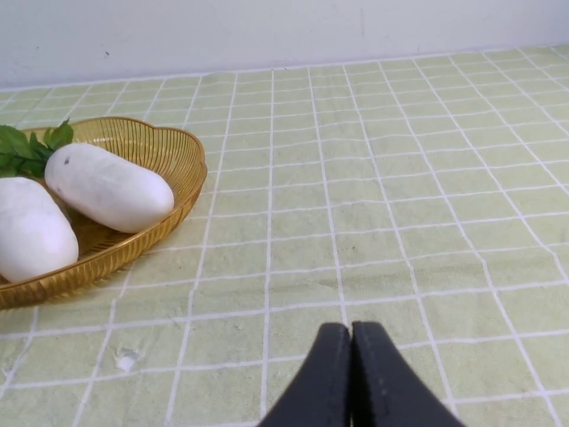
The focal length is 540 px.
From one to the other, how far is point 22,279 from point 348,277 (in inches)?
8.17

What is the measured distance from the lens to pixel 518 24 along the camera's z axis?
746mm

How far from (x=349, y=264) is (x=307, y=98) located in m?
0.34

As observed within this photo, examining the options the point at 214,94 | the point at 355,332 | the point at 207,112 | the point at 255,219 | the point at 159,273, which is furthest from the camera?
the point at 214,94

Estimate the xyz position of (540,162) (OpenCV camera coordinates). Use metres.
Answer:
(0.231, -0.047, 0.471)

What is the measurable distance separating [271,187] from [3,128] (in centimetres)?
22.8

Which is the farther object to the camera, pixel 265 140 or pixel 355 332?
pixel 265 140

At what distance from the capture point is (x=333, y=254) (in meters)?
0.39

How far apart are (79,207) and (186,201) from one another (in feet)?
0.28

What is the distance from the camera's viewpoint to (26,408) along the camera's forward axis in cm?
30.2

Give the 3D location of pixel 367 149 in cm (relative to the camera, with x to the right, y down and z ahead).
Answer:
(8.2, -6.3, 52.7)

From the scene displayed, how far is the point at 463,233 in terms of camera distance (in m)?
0.39

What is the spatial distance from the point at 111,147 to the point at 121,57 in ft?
1.01

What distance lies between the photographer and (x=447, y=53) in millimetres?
766

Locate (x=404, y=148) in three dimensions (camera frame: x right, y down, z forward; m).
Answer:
(0.118, -0.064, 0.522)

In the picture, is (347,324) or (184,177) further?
(184,177)

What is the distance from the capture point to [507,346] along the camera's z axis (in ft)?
0.97

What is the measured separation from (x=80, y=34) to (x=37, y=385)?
1.889 feet

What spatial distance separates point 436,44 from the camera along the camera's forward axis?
76.3cm

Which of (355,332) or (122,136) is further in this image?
(122,136)

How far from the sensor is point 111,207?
0.40 metres

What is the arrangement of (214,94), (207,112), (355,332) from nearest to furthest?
(355,332)
(207,112)
(214,94)

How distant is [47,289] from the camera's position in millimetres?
349
